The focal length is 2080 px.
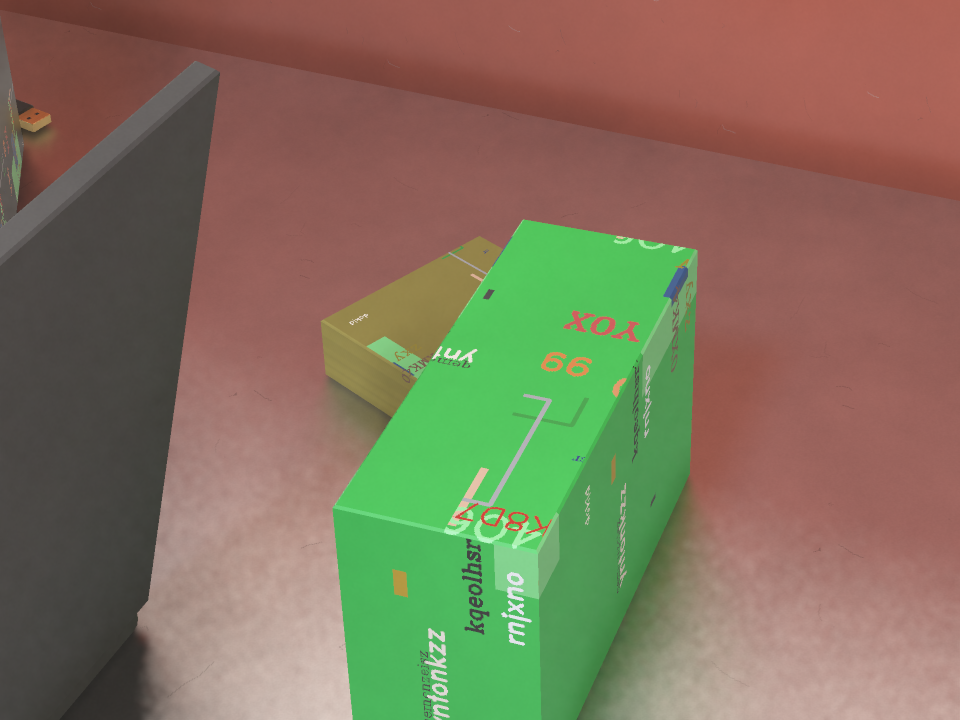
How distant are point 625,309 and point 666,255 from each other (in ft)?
0.115

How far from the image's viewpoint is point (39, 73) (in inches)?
40.95

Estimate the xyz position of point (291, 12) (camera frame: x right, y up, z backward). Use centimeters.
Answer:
(-9.4, 17.3, -103.8)

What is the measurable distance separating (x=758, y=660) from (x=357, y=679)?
0.452 ft

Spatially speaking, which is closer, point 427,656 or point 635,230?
point 427,656

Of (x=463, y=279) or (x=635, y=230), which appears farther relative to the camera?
(x=635, y=230)

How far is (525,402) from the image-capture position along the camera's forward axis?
644mm

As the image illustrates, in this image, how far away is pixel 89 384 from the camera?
577 mm

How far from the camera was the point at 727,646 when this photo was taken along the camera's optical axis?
69.7 centimetres

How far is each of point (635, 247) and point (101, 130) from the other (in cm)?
37.1

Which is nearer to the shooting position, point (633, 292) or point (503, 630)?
point (503, 630)

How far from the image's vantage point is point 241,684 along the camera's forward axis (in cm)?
69.0

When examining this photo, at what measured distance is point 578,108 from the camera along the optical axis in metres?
0.996

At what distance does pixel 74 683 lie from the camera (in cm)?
67.8

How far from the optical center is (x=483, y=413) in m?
0.640

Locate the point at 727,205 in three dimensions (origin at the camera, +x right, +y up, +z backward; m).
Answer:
(0.109, 0.068, -0.920)

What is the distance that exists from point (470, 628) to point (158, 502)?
0.406 feet
